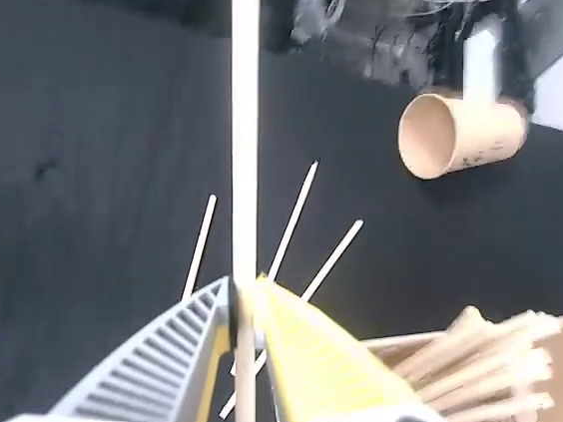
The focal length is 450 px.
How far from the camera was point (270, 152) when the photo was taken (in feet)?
1.34

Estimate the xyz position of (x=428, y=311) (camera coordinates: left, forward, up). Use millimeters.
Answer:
(-124, 392, -85)

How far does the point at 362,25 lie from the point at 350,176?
3.331ft

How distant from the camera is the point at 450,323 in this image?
0.39 metres

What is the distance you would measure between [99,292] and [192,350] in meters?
0.27

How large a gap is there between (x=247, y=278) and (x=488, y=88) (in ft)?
3.72

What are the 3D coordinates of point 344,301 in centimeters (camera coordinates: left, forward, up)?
(-5.2, 37.8, -7.5)

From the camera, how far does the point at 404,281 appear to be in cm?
39.6

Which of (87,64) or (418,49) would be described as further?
(418,49)

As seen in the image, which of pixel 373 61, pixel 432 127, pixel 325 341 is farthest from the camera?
pixel 373 61

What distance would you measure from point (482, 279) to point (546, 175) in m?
0.13

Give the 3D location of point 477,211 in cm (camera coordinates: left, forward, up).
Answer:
(-18.2, 43.3, -0.1)

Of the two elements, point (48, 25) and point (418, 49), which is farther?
point (418, 49)

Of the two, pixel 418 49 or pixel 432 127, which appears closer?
pixel 432 127

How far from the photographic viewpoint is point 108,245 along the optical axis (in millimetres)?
352

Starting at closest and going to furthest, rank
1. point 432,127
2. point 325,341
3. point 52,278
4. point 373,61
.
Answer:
point 325,341, point 52,278, point 432,127, point 373,61

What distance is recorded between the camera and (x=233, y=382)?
0.34m

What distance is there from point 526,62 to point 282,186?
0.98 meters

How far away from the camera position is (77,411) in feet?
0.26

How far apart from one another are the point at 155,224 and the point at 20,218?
0.10 metres

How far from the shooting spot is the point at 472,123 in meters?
0.38

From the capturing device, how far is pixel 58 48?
15.79 inches

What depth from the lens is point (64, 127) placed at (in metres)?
0.38
